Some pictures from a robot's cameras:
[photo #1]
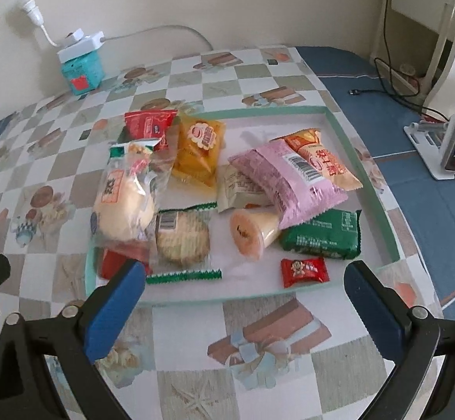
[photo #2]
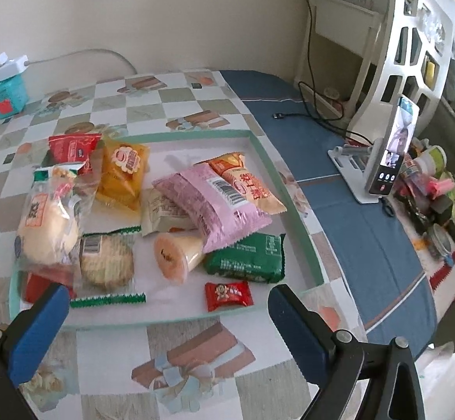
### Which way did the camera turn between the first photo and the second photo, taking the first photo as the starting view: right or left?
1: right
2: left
1: right

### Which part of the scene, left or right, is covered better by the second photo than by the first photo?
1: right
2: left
1: right

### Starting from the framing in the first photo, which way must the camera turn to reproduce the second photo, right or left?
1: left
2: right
2: right

